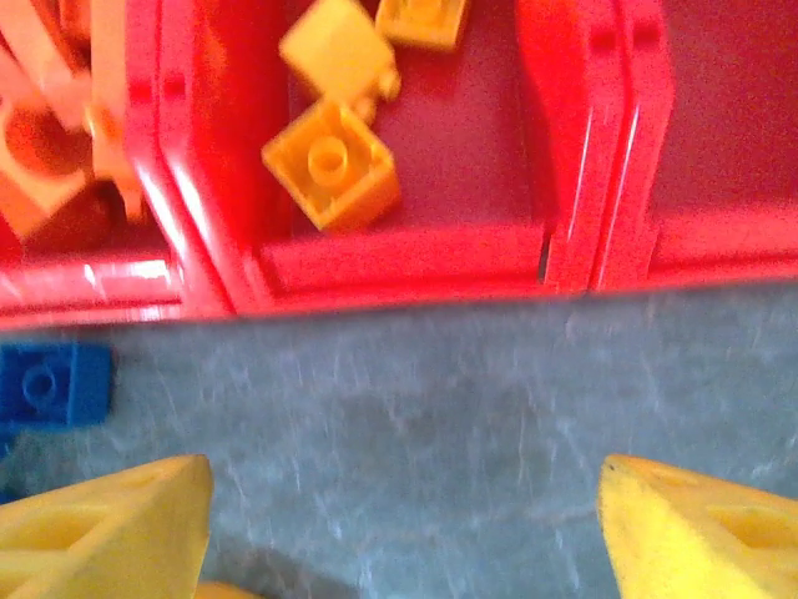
Question: From the viewpoint of someone looking back toward the camera, is the orange lego at (x=54, y=65) on their right or left?
1) right
2) left
Answer: 1

Question: With y measured upward from the image's bottom edge, which of the yellow lego at (x=333, y=49) or the blue brick at (x=54, y=383) comes first when sorting by y ascending?
1) the blue brick
2) the yellow lego
Answer: 1

Question: With the photo rotated by two full turns, is the yellow-orange lego at (x=331, y=162) to the left or right of the blue brick at (x=54, y=383)?
1) left
2) right
Answer: 2

Question: To make the yellow lego at (x=333, y=49) bump the blue brick at (x=54, y=383) by a sideways shove, should the shove go rightward or leftward, as the camera sees it?
1) rightward
2) leftward
Answer: 2

Question: Scanning this photo from bottom to top, which do you reach first, the yellow-orange lego at (x=331, y=162) or the yellow lego at (x=333, y=49)?
1) the yellow-orange lego
2) the yellow lego
Answer: 1

Question: Coming at the orange lego at (x=54, y=65) from the side nearest the gripper: is that from the right or left in the image?
1) right
2) left
Answer: 1

